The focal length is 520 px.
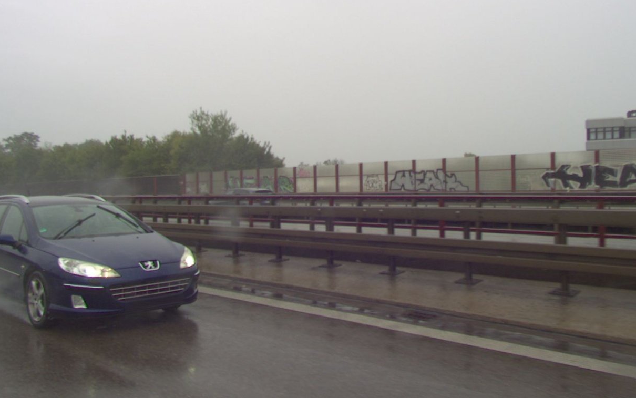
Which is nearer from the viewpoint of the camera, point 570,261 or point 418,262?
point 570,261

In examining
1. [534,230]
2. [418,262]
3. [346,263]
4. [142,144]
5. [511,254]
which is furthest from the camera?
[142,144]

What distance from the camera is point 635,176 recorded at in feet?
76.4

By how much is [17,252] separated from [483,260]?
20.6 ft

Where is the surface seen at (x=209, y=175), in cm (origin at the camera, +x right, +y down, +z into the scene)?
(-910, -193, 4437)

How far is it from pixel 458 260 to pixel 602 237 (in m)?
1.91

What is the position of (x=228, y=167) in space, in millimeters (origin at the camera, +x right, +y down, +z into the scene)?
(-8450, -2847, 49426)

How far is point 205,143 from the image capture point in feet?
156

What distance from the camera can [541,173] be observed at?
26049 mm

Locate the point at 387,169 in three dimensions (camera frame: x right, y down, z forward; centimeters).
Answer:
(430, -179, 3215)

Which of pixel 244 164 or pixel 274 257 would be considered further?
pixel 244 164

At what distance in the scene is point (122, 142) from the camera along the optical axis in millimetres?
61112

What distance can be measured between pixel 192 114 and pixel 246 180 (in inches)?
420

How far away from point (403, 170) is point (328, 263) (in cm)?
2281

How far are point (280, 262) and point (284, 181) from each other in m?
28.6

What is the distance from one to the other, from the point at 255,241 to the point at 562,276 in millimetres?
5356

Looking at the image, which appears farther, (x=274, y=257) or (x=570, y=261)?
(x=274, y=257)

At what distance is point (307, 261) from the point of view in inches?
394

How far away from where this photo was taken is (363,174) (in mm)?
33448

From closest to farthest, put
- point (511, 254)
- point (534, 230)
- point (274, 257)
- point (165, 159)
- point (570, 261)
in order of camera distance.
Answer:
point (570, 261) < point (511, 254) < point (534, 230) < point (274, 257) < point (165, 159)

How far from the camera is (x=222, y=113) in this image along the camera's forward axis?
4940 centimetres

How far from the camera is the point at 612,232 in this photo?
665 cm

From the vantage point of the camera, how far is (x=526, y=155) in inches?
1043
